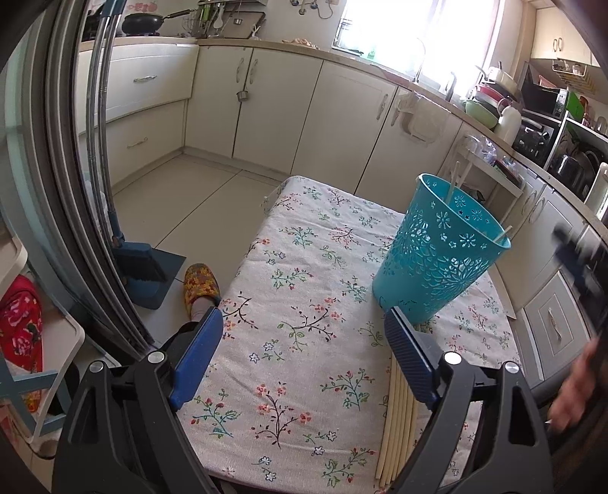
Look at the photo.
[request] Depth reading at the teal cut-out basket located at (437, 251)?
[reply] 7.9 inches
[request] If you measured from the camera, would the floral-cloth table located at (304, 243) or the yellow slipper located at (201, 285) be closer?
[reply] The floral-cloth table
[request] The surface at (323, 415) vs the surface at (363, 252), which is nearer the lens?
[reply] The surface at (323, 415)
